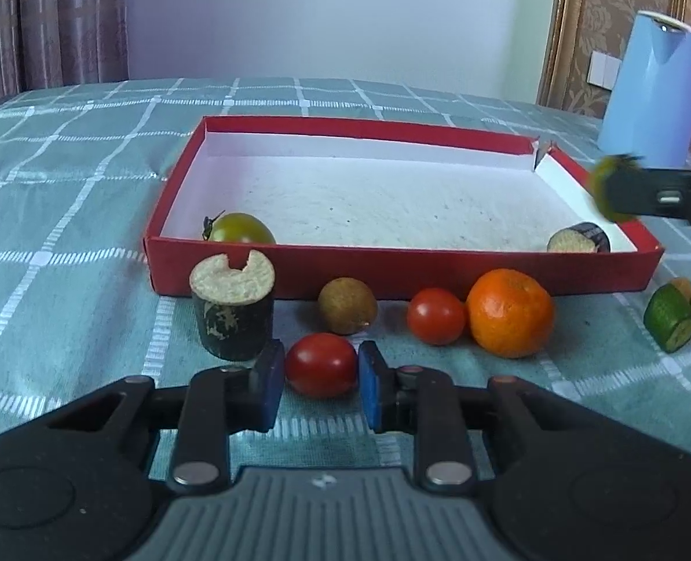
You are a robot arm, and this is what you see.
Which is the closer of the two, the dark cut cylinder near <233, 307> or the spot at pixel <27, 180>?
dark cut cylinder near <233, 307>
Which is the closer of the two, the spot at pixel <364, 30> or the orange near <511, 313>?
orange near <511, 313>
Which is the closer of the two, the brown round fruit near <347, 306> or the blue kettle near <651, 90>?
brown round fruit
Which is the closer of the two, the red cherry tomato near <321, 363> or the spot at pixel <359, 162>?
red cherry tomato near <321, 363>
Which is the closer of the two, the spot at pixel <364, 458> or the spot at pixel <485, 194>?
spot at pixel <364, 458>
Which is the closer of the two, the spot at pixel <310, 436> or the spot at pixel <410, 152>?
spot at pixel <310, 436>
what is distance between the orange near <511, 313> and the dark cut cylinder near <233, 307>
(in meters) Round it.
0.12
